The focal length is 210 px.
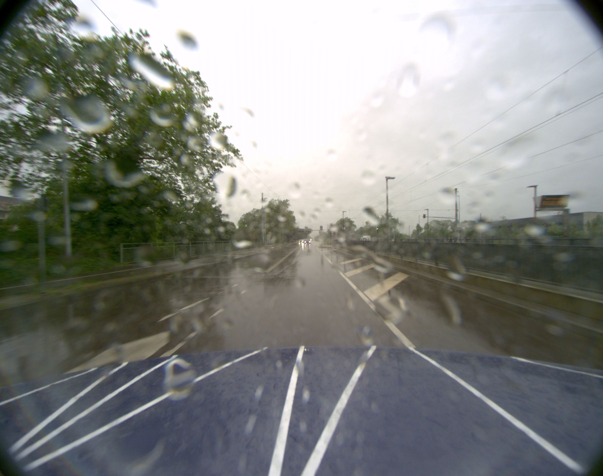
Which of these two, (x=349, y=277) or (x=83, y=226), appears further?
(x=83, y=226)

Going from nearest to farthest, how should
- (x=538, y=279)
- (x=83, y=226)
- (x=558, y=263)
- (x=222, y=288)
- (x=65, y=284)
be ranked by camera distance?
(x=558, y=263) < (x=538, y=279) < (x=222, y=288) < (x=65, y=284) < (x=83, y=226)

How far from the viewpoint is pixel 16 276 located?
8.11 meters

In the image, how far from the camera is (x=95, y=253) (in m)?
11.2

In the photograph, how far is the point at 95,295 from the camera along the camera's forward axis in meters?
6.87

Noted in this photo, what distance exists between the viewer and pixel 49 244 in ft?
37.6

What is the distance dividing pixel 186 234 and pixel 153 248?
25.8 metres

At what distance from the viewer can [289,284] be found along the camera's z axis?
7755 mm

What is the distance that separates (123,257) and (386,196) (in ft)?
54.6

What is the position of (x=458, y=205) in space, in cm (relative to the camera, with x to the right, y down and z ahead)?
(3269, -729, 4449)

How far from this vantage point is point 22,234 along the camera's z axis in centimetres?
958

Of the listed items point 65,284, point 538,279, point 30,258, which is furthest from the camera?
point 30,258

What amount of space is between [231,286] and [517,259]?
8.07 m

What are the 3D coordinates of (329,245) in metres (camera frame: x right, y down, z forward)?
(4.93, 1.02, 39.31)

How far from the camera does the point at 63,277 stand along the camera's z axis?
30.6 feet

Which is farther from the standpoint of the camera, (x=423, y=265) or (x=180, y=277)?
(x=180, y=277)

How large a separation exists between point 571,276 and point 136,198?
18351 millimetres

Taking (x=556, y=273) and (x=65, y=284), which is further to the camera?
(x=65, y=284)

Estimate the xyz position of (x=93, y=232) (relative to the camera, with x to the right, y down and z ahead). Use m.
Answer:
(-11.74, -0.44, 11.87)

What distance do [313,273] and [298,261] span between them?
5220mm

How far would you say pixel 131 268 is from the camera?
1231 centimetres

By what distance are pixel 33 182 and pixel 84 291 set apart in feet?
35.5

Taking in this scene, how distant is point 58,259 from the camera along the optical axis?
10.1 meters
